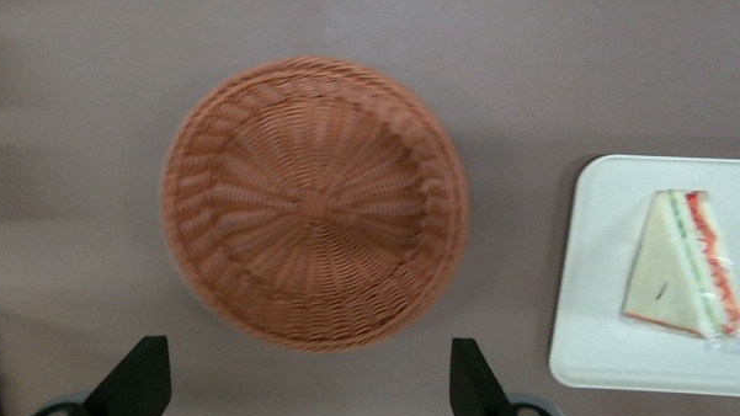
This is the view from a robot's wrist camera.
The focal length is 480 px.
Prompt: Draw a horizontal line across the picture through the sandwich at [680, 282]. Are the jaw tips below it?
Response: Yes.

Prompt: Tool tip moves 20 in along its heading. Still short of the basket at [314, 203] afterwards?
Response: No.

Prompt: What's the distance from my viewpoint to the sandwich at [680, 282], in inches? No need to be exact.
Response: 18 in.

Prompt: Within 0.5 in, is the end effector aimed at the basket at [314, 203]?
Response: No.

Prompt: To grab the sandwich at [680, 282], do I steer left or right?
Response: Right.

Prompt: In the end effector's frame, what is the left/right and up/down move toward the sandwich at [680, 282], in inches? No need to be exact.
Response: Right 13 in, down 3 in.

